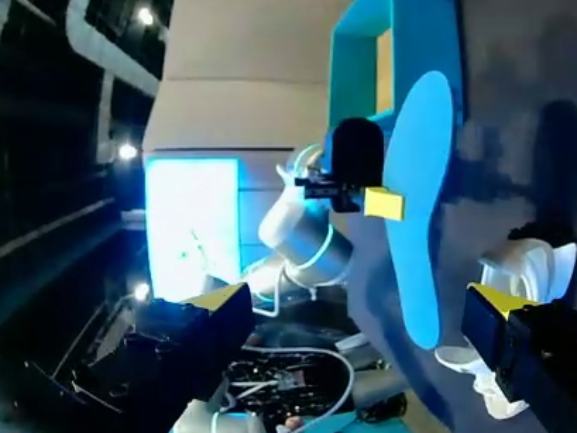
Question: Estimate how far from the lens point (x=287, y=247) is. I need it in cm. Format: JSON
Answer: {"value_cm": 49.8}

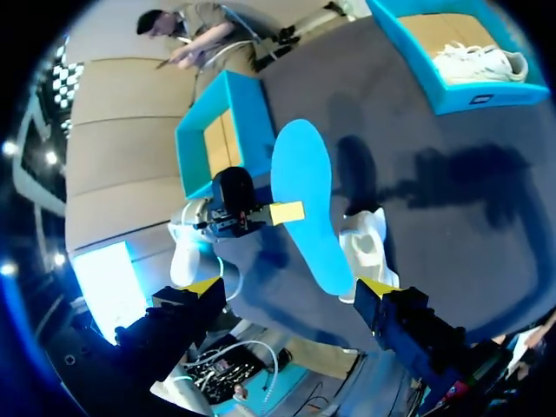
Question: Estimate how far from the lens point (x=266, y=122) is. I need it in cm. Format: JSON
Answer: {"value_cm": 46.1}

